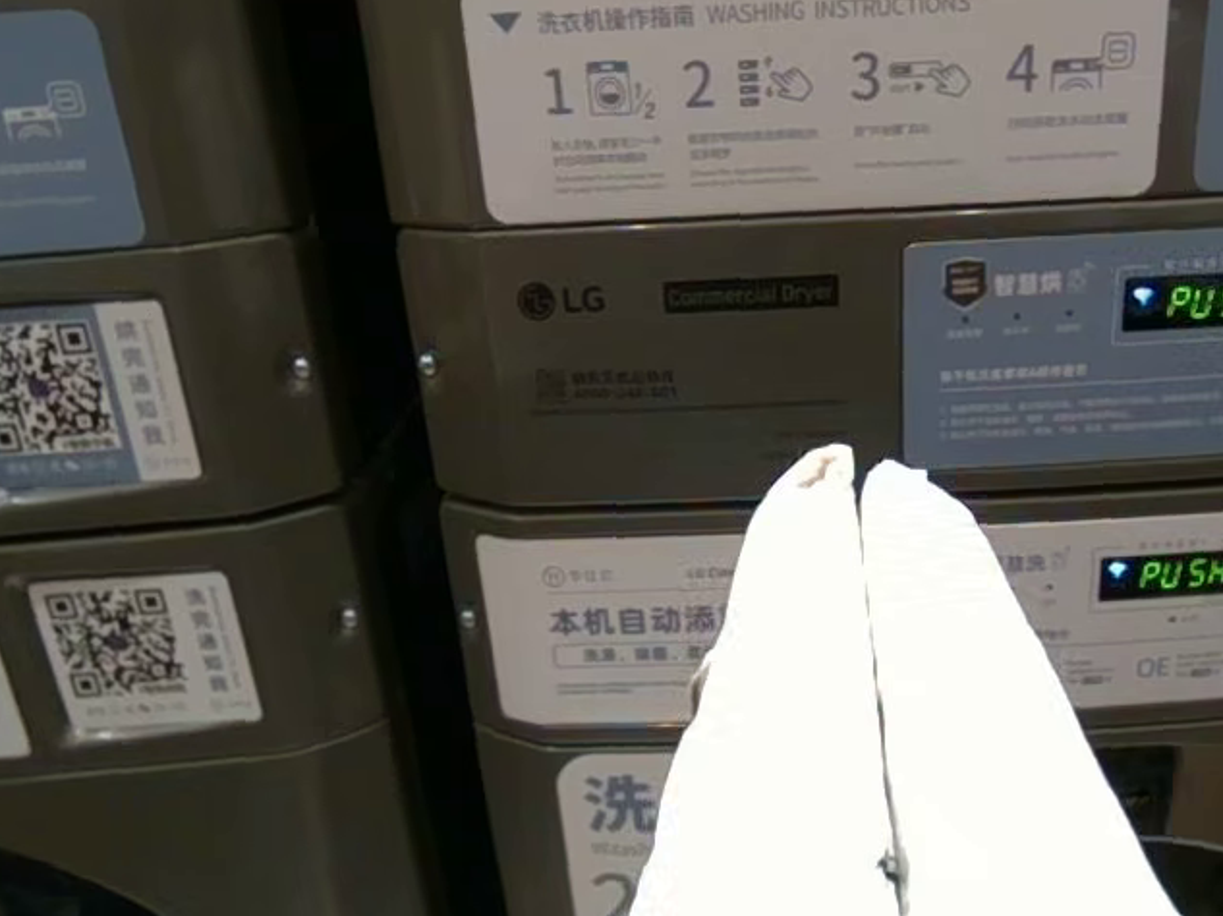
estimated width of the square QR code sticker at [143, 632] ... 96 mm
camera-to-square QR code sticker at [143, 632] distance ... 632 mm
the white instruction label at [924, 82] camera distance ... 517 mm
